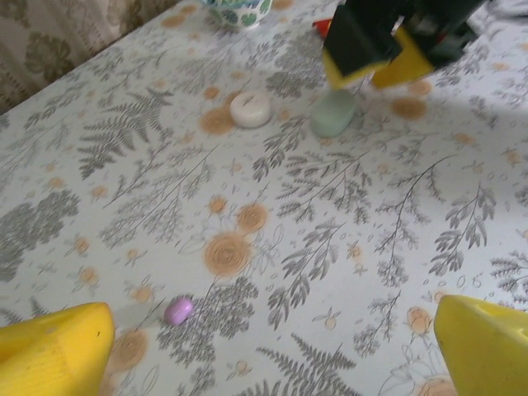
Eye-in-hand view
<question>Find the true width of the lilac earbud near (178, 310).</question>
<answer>2.4 cm</answer>
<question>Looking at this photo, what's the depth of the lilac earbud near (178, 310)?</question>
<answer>25.0 cm</answer>
